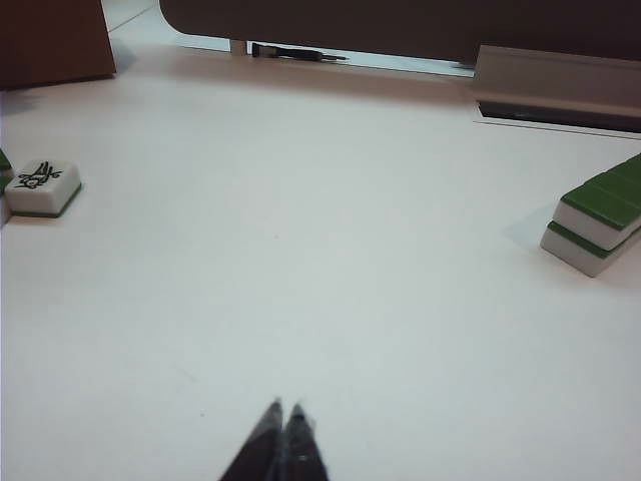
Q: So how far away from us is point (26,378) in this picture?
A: 22.7 centimeters
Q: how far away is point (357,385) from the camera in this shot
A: 23.7 centimeters
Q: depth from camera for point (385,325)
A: 27.1 centimeters
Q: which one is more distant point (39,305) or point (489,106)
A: point (489,106)
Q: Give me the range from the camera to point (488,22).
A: 57.8 centimeters
